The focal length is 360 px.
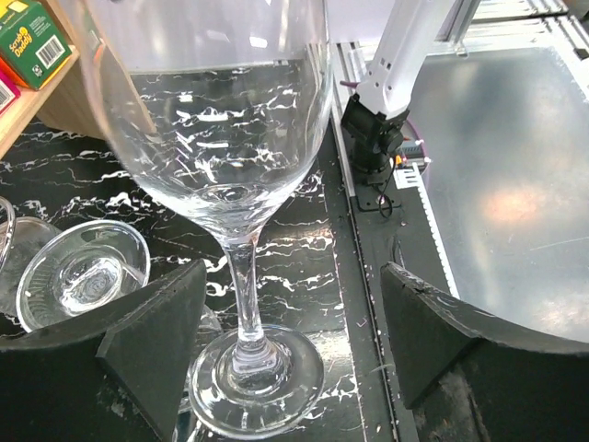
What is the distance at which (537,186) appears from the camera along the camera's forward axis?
2.009 feet

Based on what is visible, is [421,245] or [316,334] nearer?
[316,334]

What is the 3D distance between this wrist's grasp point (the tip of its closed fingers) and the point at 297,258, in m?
0.414

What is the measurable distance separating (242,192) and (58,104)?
660 millimetres

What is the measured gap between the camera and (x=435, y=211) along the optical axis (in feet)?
1.947

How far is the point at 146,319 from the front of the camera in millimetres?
90

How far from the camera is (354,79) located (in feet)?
2.397

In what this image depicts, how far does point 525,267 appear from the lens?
54.8 centimetres

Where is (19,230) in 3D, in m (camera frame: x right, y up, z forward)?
(-0.185, -0.004, 0.237)

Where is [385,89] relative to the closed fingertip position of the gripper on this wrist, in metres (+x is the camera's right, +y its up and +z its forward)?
(0.118, 0.194, 0.315)

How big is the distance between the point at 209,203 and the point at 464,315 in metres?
0.076

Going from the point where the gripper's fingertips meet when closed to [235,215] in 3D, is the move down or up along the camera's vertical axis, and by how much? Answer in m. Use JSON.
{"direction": "up", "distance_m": 0.022}

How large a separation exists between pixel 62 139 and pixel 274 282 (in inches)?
19.54

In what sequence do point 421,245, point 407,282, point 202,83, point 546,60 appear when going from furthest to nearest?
point 546,60 > point 421,245 > point 407,282 > point 202,83

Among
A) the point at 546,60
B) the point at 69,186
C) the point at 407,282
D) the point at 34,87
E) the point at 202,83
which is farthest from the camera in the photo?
the point at 546,60

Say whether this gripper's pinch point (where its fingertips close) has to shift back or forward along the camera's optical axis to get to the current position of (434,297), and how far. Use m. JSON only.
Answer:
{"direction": "back", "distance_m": 0.047}

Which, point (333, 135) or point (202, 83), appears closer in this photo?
point (202, 83)

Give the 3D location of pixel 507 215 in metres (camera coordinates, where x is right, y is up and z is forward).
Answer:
(0.350, 0.015, 0.588)

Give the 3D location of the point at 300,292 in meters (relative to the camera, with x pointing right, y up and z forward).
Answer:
(0.007, -0.102, 0.538)

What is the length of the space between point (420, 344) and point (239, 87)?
85mm

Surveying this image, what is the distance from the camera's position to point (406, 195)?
60.4cm

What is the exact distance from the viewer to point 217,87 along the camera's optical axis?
0.284 ft

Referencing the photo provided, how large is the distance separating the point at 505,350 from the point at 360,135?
0.499 m

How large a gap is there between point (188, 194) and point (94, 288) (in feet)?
0.432

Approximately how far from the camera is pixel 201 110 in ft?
0.290

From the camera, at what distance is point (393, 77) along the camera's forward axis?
44.9cm

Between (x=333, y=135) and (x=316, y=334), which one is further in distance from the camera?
(x=333, y=135)
